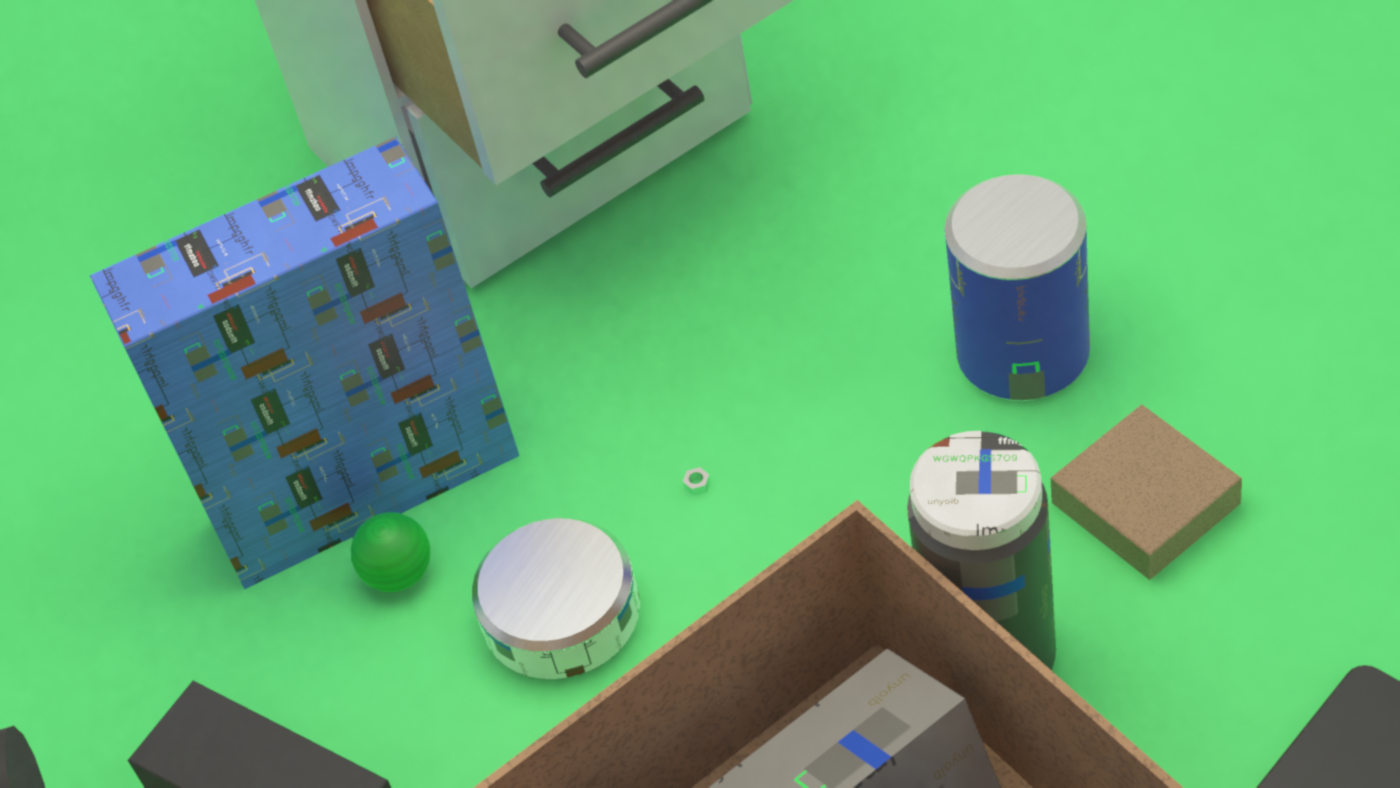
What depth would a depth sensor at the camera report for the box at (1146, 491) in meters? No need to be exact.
1.3
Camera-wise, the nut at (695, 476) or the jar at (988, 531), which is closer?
jar
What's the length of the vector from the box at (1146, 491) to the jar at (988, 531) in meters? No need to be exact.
0.2
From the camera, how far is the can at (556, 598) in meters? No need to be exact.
1.3
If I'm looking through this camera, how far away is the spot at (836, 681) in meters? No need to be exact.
1.3
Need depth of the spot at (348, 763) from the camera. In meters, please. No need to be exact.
1.2
